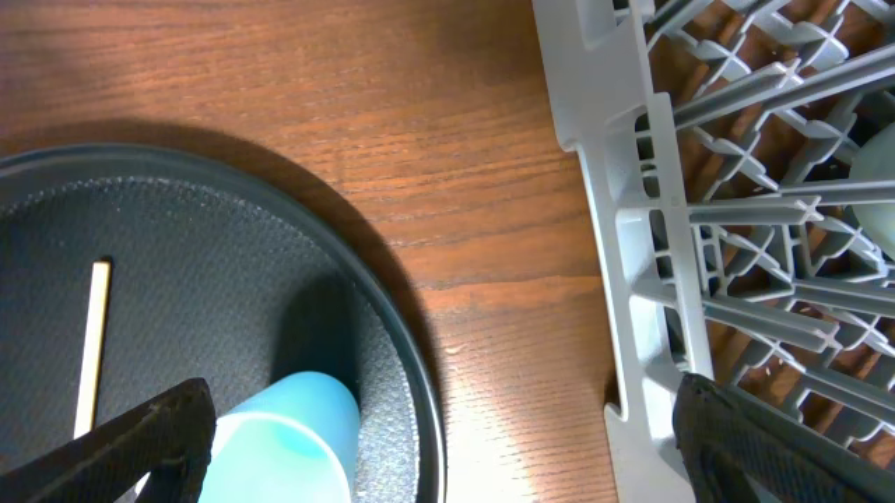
### Is the shallow black tray located at (249, 302) over to the right of my hand?
No

### Looking at the frame, which way is the blue cup located at (284, 449) from the shallow black tray located at (249, 302), up or down?
down

### which way do i move the gripper sideways to get away from the blue cup located at (284, 449)?
right

